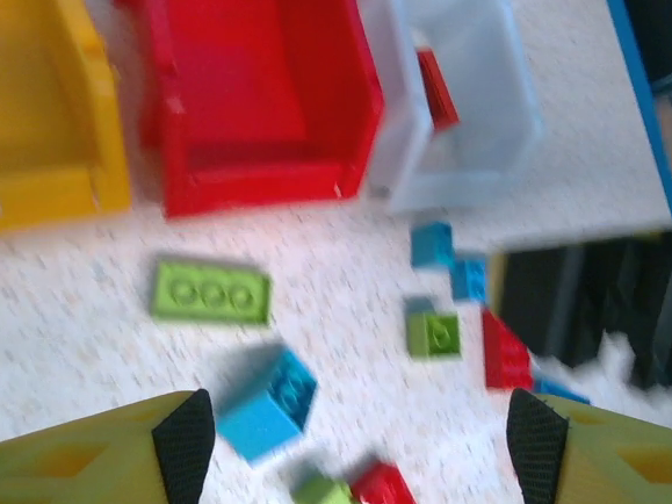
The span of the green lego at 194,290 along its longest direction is 6.4 centimetres.
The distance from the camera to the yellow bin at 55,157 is 23.4 centimetres.
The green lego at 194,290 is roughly 3.2 centimetres across.
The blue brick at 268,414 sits 23.3 centimetres from the camera.
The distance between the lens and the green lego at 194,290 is 25.1 centimetres.
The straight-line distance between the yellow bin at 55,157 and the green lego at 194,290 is 10.0 centimetres.
